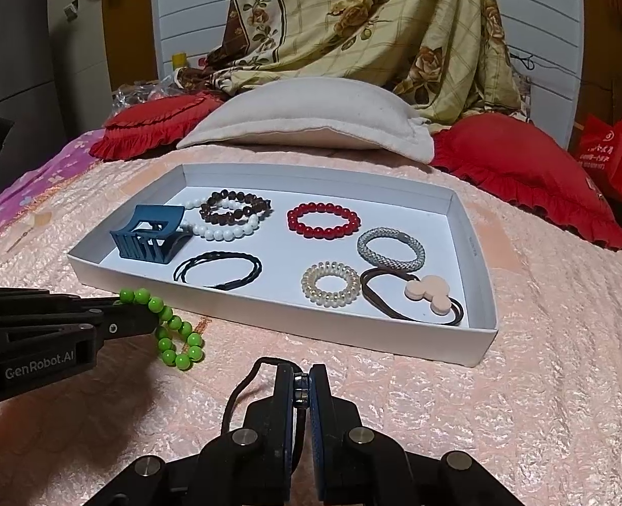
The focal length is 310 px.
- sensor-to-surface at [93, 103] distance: 132.6 centimetres
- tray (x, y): [271, 310]
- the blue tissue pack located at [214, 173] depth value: No blue tissue pack in view
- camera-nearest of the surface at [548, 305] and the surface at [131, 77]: The surface at [548, 305]
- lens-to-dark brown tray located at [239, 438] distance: Not in the image
